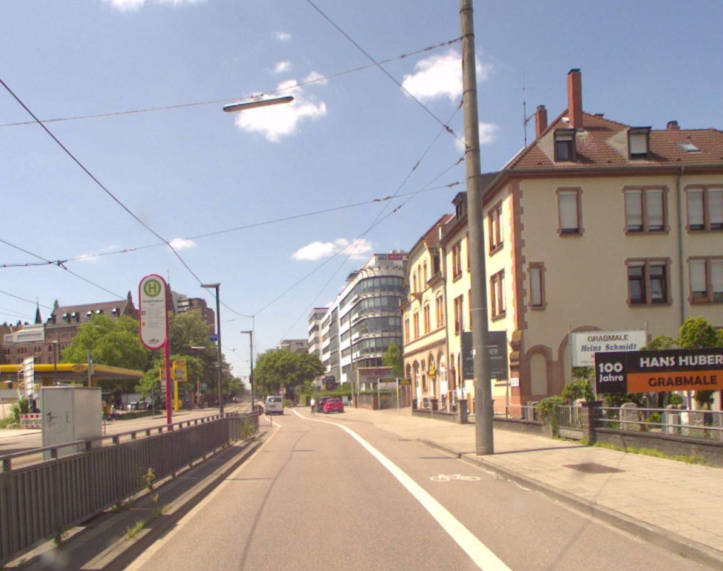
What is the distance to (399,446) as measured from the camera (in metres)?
17.3

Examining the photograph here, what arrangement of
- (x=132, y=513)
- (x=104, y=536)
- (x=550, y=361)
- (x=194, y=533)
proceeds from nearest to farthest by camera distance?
1. (x=104, y=536)
2. (x=194, y=533)
3. (x=132, y=513)
4. (x=550, y=361)

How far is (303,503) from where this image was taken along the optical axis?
7.82 m

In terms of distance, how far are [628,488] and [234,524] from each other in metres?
5.53

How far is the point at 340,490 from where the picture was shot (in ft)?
29.3

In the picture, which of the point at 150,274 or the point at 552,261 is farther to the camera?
the point at 552,261

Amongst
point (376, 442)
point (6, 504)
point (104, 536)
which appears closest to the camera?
point (6, 504)

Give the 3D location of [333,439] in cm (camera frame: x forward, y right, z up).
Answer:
(1997, -100, -534)

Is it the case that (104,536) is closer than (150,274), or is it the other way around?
(104,536)

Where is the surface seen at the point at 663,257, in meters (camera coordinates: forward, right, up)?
(29.10, 13.82, 1.06)

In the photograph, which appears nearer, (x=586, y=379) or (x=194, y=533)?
(x=194, y=533)

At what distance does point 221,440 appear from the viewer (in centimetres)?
1473

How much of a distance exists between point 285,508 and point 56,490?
3.13m

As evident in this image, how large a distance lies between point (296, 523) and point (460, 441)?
10.7 m

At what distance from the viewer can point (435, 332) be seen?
142 ft

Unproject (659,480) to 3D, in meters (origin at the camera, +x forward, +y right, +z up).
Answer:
(8.69, 4.40, -2.87)

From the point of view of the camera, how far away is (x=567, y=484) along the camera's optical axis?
865 centimetres

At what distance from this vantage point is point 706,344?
15.9 m

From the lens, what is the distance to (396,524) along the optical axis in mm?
6569

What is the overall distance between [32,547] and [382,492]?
17.3 feet

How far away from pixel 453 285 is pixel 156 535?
33778 millimetres

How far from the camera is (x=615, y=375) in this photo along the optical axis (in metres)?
14.6

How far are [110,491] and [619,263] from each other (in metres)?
27.0
